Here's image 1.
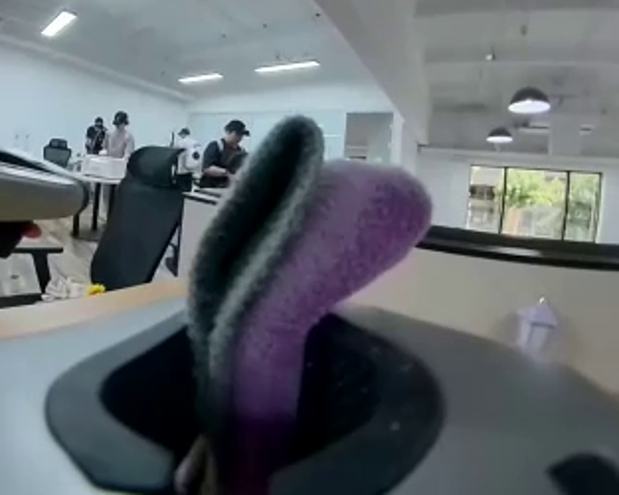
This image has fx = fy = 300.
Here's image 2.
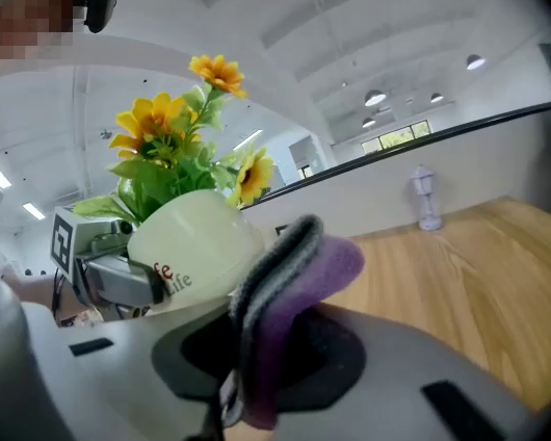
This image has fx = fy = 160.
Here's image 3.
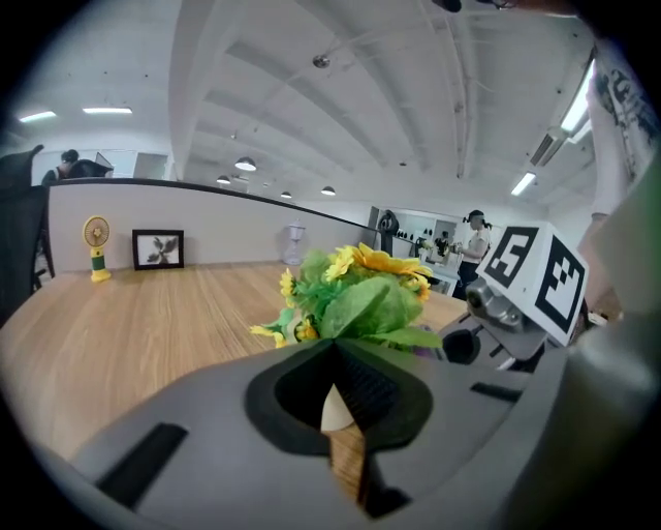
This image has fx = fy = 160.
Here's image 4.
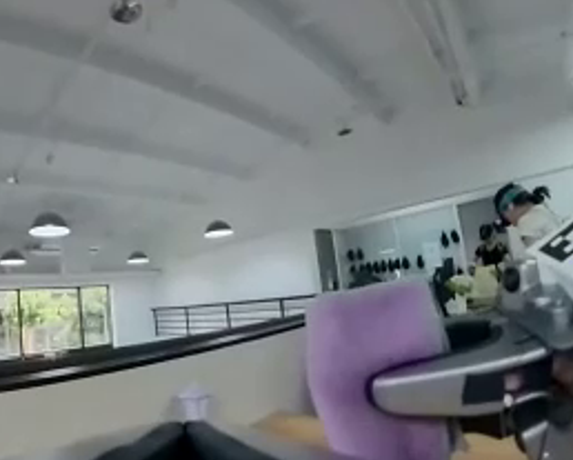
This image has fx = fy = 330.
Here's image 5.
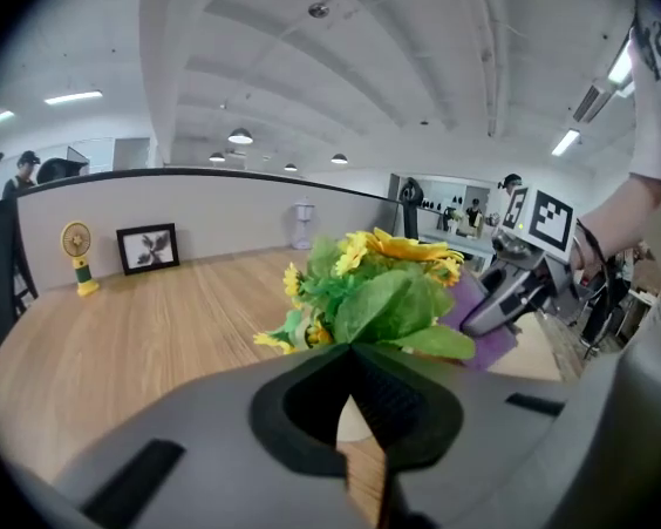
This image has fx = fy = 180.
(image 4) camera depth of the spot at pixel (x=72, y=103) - 3197 millimetres.
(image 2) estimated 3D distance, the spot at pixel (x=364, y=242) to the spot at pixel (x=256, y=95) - 1944 millimetres.
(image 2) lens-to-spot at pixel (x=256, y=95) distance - 1539 millimetres.
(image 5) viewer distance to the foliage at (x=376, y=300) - 112 millimetres.
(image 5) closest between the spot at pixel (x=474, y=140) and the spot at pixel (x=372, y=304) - The spot at pixel (x=372, y=304).
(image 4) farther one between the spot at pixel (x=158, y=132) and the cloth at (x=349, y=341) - The spot at pixel (x=158, y=132).
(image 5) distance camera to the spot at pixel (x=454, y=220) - 1900 millimetres.
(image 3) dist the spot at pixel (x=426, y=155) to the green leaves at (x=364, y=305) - 4972 millimetres.
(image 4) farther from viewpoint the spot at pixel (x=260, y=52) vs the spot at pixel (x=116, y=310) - The spot at pixel (x=116, y=310).
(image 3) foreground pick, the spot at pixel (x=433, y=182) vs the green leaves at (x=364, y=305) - The green leaves at (x=364, y=305).
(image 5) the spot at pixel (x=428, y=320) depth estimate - 109 millimetres.
